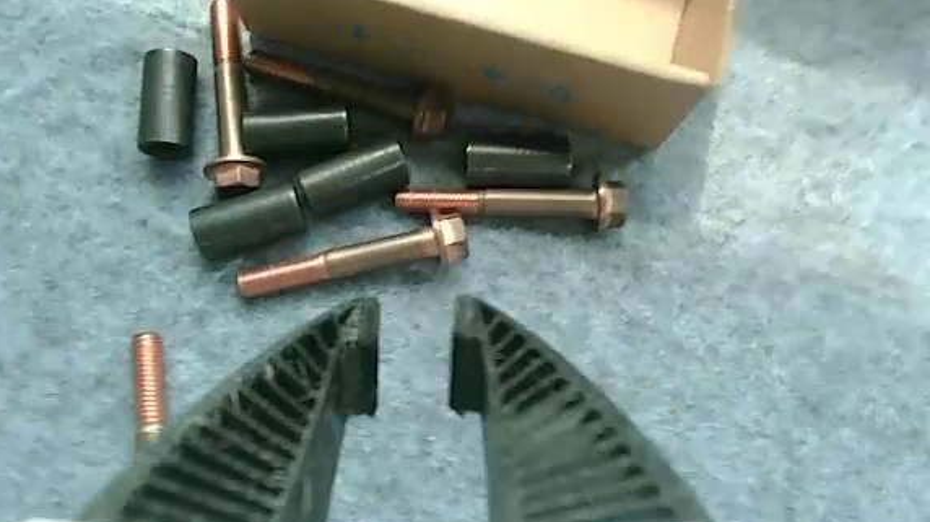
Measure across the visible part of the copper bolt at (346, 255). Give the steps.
Physical span ≈ 7.3 cm
Edge pixels: (238, 274), (465, 235)
Span in the image = √((465 − 238)² + (274 − 235)²) = 230 px
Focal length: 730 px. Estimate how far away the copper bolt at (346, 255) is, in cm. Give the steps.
Depth = focal length × physical span ÷ span in the image = 730 × 7.3 ÷ 230 = 23.2 cm
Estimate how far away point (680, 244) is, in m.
0.244
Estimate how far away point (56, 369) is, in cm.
23.0
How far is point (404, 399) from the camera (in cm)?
22.9
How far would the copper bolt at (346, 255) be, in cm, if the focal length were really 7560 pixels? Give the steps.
Depth = focal length × physical span ÷ span in the image = 7560 × 7.3 ÷ 230 = 239.9 cm
